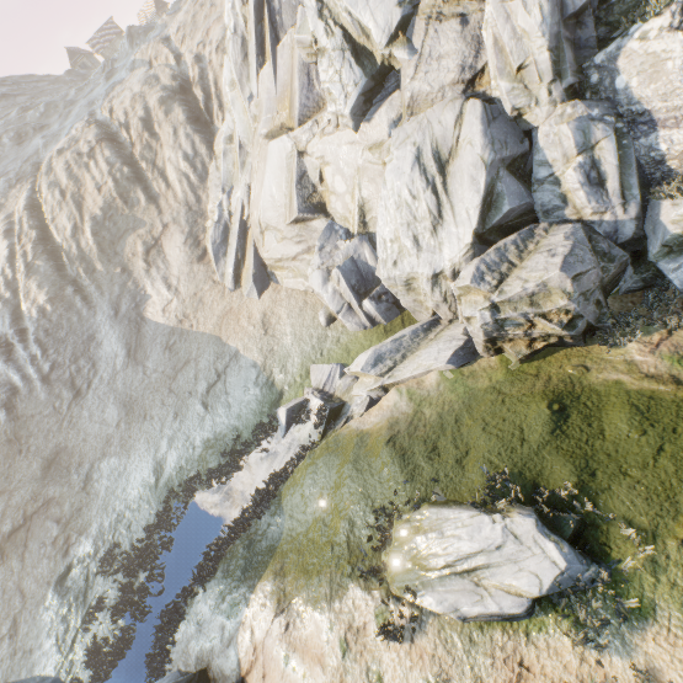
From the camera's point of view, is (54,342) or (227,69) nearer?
(227,69)

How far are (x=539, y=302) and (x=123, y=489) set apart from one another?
67.1 feet

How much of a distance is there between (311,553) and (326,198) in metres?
14.0

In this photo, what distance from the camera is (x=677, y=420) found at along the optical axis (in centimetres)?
752

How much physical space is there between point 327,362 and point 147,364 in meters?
13.2

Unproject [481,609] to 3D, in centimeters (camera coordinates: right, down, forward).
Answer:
(254, 486, 709)

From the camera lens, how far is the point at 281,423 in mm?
16158

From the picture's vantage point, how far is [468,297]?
1106cm

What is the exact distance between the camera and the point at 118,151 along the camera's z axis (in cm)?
3350

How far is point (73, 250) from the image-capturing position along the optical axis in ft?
99.5

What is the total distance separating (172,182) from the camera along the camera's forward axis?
29213mm

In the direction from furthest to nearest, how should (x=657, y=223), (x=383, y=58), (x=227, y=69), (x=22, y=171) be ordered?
(x=22, y=171) > (x=227, y=69) > (x=383, y=58) > (x=657, y=223)

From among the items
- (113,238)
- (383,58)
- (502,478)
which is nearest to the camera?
(502,478)

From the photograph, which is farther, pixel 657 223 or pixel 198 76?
pixel 198 76

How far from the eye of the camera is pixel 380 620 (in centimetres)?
817

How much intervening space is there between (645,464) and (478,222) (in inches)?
282

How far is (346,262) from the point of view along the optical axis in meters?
16.3

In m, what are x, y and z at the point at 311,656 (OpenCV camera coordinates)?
(-0.66, 7.04, 8.75)

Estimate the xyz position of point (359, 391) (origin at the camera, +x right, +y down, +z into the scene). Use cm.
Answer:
(66, 181, 1406)

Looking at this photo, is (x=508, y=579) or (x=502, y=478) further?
(x=502, y=478)

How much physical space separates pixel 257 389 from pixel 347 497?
8595 mm

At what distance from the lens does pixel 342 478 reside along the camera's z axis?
38.1 feet

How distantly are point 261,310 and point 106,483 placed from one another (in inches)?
474
